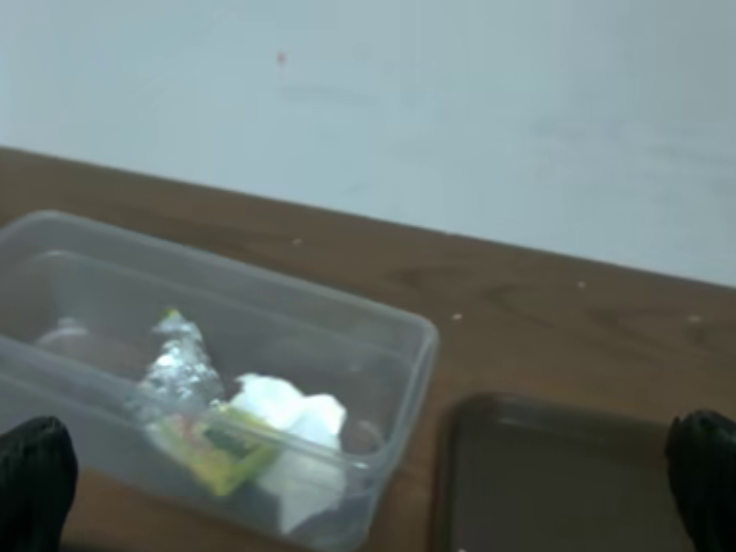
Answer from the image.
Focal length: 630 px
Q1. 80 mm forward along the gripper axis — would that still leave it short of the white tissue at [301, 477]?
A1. Yes.

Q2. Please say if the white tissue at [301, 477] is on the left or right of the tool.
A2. Left.

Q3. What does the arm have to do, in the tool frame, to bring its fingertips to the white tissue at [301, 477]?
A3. 38 mm left, 198 mm down and 172 mm forward.

